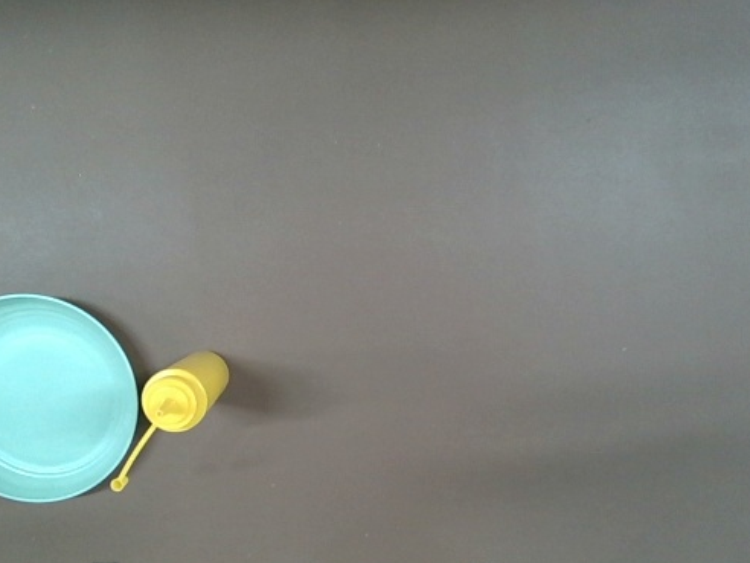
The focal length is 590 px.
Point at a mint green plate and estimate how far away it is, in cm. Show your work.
Position in the image: (31, 389)
Edges: (31, 295), (31, 501)
Size in pixels = 501 - 295 = 206 px
Real size ≈ 19.6 cm
Depth = focal length * real size / size in pixels = 590 * 19.6 / 206 = 56.1 cm
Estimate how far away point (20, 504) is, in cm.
58.8
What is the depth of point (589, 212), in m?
0.554
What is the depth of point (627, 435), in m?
0.587
